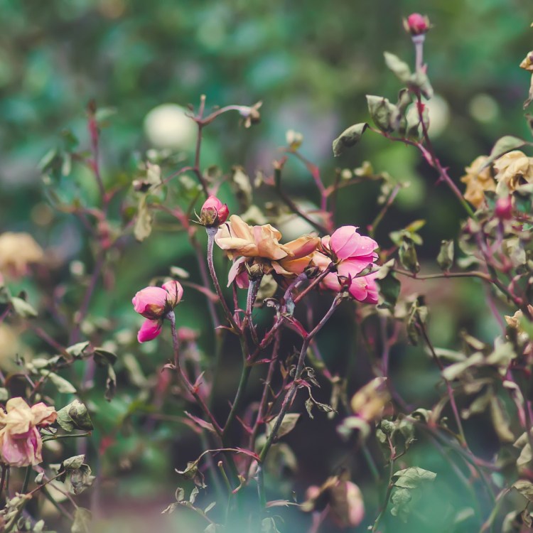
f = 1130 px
Tell me if the spent bloom at <263, 251> is beyond 2 meters from the camera. No
Find the distance between the thorny stem at <296, 380> and the camera. Use meters. Just the number. 0.745
What's the depth to the wilted cream flower at <250, 240>? Use meters. Just the number. 0.748
How far away does the pink rose blossom at <349, 263> sit from the point where this was shot? Use meters. Just the number. 0.754
Measure the straight-line distance from the pink rose blossom at <349, 263> to the thorny stem at <296, 380>. Use meters. Just the number. 0.085
What is the depth value of point <379, 282>? Use meters. Just the number. 0.780
Could you work out the distance between the wilted cream flower at <250, 240> and the spent bloom at <263, 251>? Use meters. Just the number. 0.012
